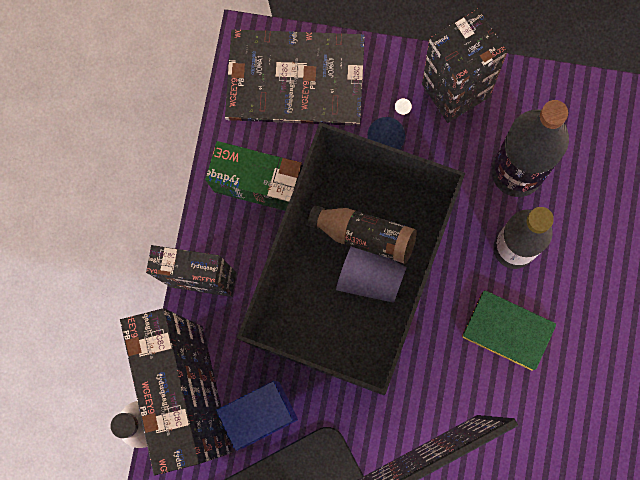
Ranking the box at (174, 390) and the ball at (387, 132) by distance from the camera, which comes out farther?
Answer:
ball
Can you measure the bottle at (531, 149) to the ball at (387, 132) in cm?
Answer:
25
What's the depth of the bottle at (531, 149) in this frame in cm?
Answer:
126
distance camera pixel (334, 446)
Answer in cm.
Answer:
141
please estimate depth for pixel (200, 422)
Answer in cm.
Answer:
123
